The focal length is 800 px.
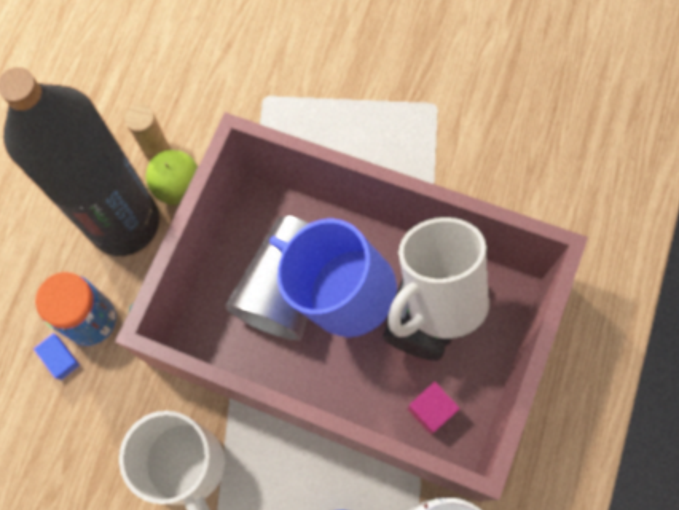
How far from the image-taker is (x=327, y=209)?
3.006 ft

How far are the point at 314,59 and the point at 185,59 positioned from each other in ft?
0.521

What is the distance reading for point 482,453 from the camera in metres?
0.821

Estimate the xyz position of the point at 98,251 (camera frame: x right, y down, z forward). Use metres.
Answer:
(-0.278, -0.005, 0.908)

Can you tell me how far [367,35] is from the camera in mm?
988

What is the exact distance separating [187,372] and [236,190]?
251 millimetres

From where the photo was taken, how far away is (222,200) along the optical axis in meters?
0.879

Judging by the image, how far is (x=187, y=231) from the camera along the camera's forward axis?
2.628 ft

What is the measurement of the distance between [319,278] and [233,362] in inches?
5.58

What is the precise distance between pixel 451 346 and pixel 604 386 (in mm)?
161

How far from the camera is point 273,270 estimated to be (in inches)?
31.92

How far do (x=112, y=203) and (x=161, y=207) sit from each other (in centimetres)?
14.5

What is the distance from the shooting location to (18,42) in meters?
0.996

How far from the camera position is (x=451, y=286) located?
2.324ft

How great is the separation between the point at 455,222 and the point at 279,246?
166 mm

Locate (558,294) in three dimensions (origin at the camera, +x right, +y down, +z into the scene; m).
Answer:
(0.203, 0.037, 0.761)

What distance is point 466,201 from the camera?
79.1 centimetres

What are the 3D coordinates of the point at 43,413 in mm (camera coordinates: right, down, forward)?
(-323, 173, 851)
